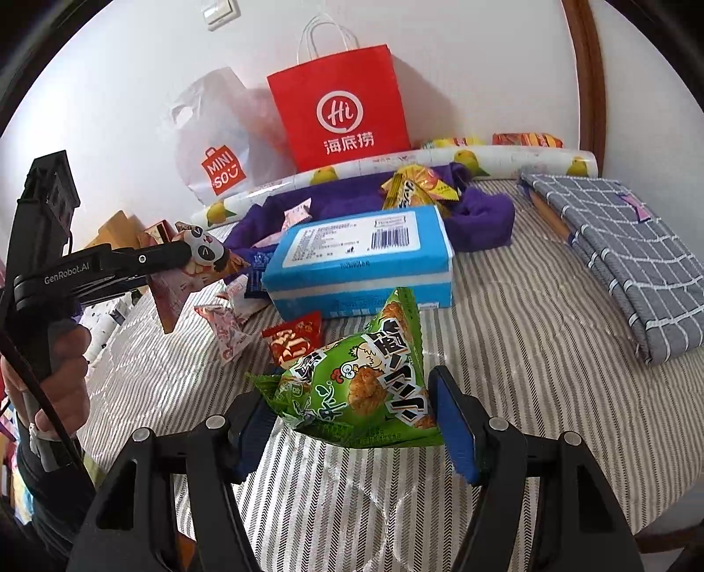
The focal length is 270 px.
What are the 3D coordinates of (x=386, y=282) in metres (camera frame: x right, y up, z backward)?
(0.022, 0.014, -0.209)

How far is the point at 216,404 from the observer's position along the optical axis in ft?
0.66

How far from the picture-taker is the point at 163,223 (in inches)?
28.46

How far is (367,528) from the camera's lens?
11.3cm

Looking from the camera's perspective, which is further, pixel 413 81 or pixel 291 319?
pixel 413 81

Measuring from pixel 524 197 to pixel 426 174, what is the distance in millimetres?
168

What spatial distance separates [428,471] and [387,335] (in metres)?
0.10

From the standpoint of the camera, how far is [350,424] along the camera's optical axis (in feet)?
0.28

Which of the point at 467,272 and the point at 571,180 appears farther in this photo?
the point at 571,180

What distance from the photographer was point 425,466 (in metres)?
0.14

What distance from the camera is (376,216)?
246mm

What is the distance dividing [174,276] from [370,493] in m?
0.19

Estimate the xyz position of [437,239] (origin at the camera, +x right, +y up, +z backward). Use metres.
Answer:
(0.061, 0.046, -0.199)

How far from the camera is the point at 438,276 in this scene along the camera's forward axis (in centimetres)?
19.9

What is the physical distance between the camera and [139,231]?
2.451 ft

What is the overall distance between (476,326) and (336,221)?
160 mm
